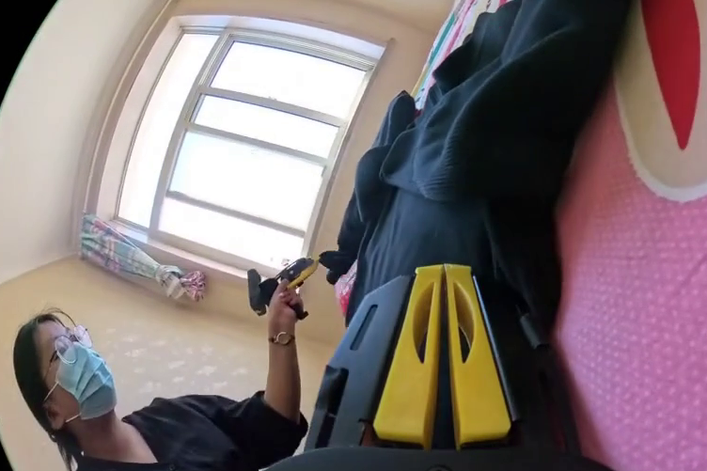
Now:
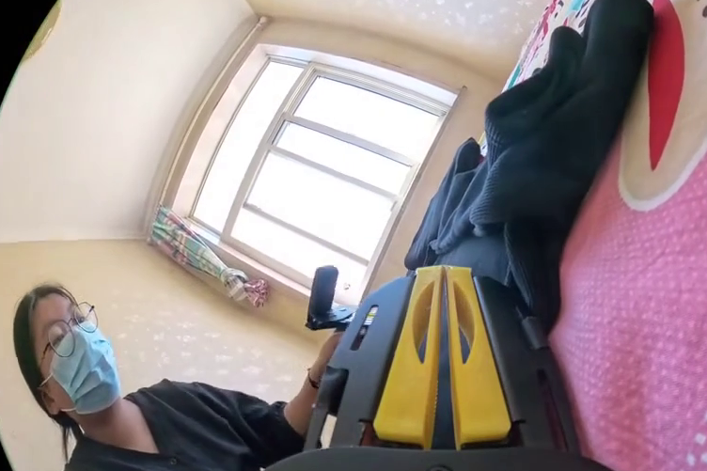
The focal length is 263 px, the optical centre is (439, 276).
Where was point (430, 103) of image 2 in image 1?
[355, 58]
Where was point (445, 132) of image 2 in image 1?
[373, 86]
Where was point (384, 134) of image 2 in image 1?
[308, 95]
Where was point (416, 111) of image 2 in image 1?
[341, 67]
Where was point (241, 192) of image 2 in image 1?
[162, 179]
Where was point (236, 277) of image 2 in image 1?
[171, 274]
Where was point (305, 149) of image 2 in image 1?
[225, 123]
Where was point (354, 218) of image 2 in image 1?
[283, 190]
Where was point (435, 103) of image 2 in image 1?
[362, 58]
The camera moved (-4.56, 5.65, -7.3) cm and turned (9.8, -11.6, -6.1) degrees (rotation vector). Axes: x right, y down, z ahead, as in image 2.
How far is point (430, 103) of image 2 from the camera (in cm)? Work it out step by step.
In image 1: (355, 58)
Lens distortion: too large to triangulate
Depth by eye ≈ 233.5 cm
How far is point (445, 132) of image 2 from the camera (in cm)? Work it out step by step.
In image 1: (373, 86)
Lens distortion: too large to triangulate
Depth by eye ≈ 223.6 cm
